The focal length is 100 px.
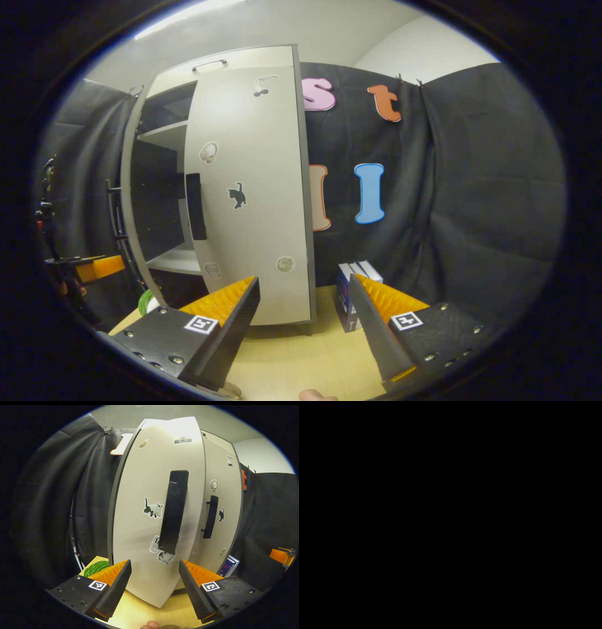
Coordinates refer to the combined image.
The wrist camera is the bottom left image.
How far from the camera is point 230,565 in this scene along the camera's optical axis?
9.41 inches

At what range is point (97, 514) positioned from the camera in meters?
0.667

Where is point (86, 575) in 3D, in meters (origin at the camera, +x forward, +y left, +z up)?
(0.359, 0.345, -0.349)

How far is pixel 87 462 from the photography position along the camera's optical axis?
0.572 m

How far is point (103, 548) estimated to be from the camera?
71.1 cm

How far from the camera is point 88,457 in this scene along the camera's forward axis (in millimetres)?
552

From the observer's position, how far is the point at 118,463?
0.623 m

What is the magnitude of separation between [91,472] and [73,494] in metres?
0.235

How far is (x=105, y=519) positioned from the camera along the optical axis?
67.7 centimetres

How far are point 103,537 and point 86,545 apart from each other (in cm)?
17.9

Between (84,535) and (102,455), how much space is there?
75.1 centimetres

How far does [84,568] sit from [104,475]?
915 mm

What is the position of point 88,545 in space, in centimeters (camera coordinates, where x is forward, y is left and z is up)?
(66.7, 49.8, -25.7)

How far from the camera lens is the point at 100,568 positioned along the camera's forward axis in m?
0.421

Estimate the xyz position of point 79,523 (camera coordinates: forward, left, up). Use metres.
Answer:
(0.618, 0.532, -0.052)

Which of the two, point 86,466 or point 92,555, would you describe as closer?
point 86,466

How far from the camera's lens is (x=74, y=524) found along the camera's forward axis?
0.599 metres

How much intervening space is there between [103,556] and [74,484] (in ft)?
2.249

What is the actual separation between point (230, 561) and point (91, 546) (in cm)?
90.5
